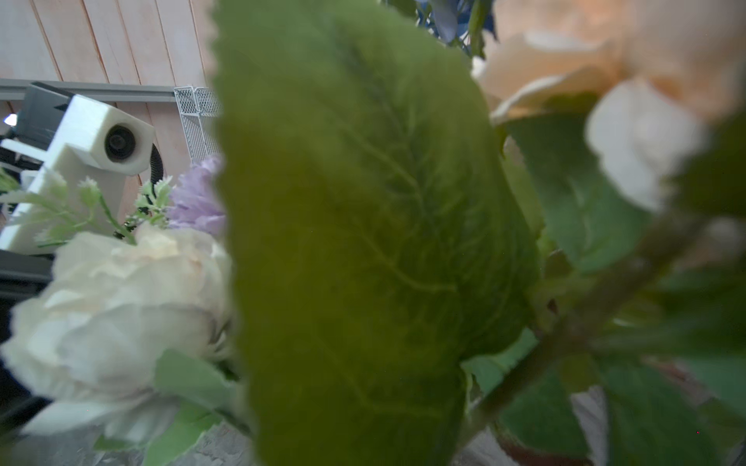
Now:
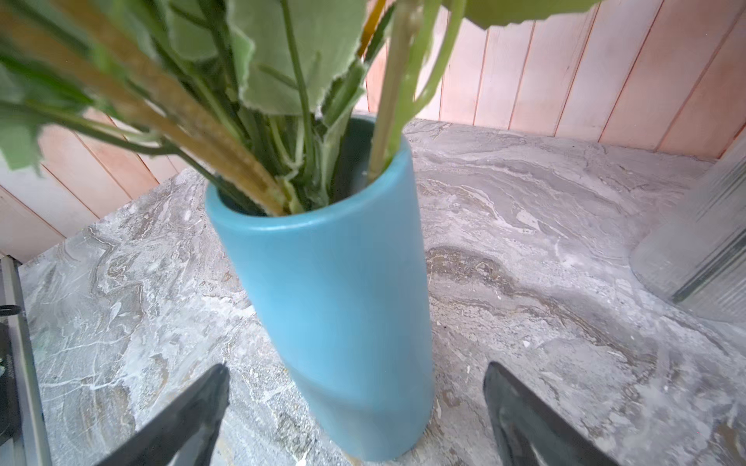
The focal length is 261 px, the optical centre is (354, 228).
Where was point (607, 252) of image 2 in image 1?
out of view
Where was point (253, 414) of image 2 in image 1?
out of view
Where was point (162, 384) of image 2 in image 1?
out of view
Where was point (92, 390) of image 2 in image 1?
out of view
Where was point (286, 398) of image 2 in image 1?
out of view
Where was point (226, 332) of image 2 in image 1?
out of view
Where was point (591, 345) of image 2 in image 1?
out of view
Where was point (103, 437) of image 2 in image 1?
out of view
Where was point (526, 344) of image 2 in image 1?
out of view
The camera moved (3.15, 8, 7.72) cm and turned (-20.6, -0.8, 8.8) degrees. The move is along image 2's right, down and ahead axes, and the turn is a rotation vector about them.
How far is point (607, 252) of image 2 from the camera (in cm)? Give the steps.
In image 1: out of view, so can't triangulate
Estimated depth ≈ 28.2 cm
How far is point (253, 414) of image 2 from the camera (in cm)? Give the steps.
In image 1: out of view, so can't triangulate
Estimated depth ≈ 23.4 cm
